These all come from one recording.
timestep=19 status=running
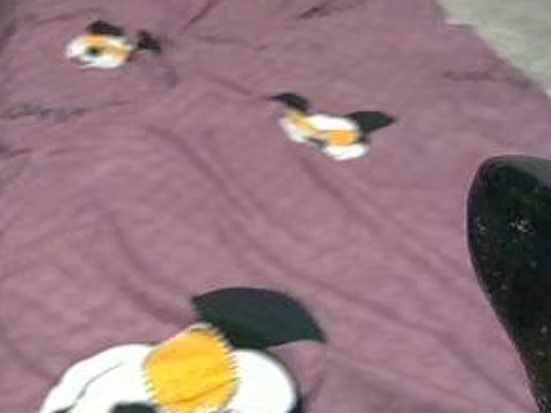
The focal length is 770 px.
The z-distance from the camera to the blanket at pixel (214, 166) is 75.9 centimeters.
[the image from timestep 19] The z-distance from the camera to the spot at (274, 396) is 53.8 centimeters.
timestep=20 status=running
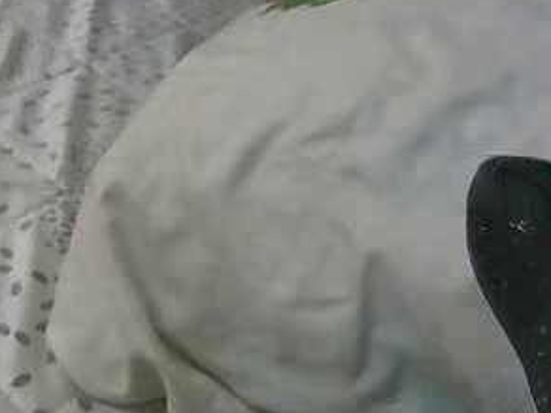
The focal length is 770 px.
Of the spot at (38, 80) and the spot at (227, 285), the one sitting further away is the spot at (38, 80).
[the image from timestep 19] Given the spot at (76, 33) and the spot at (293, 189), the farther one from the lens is the spot at (76, 33).
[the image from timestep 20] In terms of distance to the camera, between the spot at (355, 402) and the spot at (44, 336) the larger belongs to the spot at (44, 336).
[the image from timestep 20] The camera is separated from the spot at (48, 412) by 31.9 centimeters.
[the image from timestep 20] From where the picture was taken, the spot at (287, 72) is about 30.2 centimeters away.
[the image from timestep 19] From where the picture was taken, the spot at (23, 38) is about 99.0 centimeters away.
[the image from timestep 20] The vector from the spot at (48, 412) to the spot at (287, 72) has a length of 17.1 centimeters.
